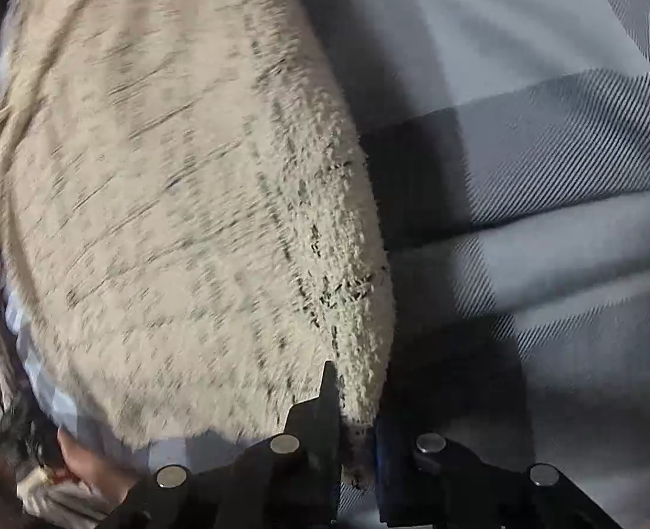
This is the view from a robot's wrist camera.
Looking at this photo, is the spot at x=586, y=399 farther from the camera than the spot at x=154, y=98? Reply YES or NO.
NO

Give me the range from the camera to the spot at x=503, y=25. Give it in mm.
Close to 96 mm.

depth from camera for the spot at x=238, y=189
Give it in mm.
The spot at x=238, y=189 sits about 131 mm away.

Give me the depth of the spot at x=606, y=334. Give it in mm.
88 mm from the camera.

